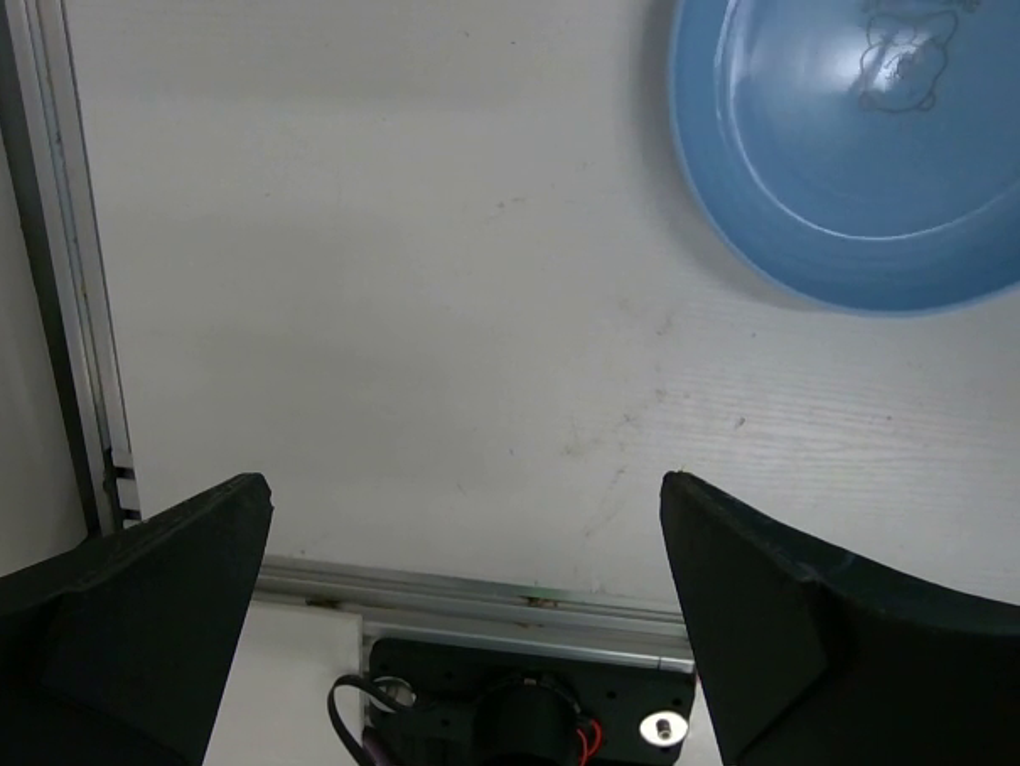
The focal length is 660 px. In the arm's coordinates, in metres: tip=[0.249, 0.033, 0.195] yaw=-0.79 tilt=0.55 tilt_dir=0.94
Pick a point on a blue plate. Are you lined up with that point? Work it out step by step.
Blue plate: at (848, 127)
Going straight down, the gripper lands at: (510, 317)
Error right in the picture ≈ 0.142 m
Error up in the picture ≈ 0.083 m
Picture right, in the arm's axes = (cos(yaw), sin(yaw)) = (cos(-0.79), sin(-0.79)) = (0.704, -0.710)
Picture up, in the arm's axes = (-sin(yaw), cos(yaw)) = (0.710, 0.704)
Move = error right · picture right + error up · picture up = 0.142 · (0.704, -0.710) + 0.083 · (0.710, 0.704) = (0.159, -0.042) m
New position = tip + move = (0.249, 0.033) + (0.159, -0.042) = (0.408, -0.009) m
Distance to move = √(0.159² + (-0.042)²) = 0.164 m
Lined up (within 0.02 m)? 0.164 ≥ 0.02, so no
